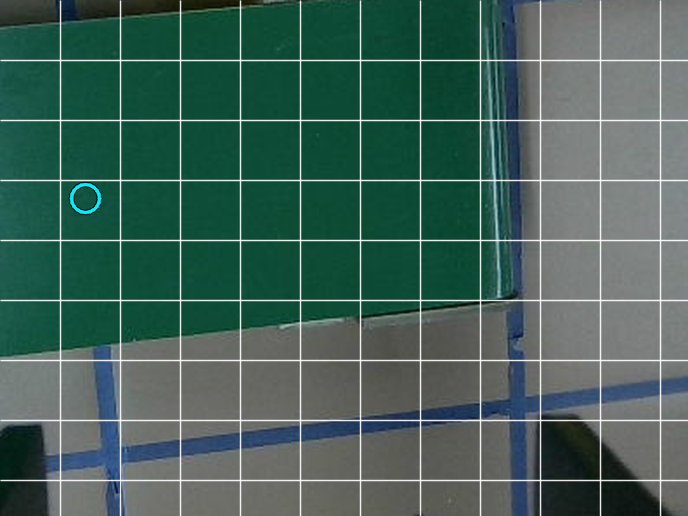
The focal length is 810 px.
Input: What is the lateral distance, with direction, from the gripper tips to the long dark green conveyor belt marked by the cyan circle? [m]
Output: About 0.076 m to the left.
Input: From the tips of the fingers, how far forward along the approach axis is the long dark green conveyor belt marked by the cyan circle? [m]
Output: Around 0.208 m forward.
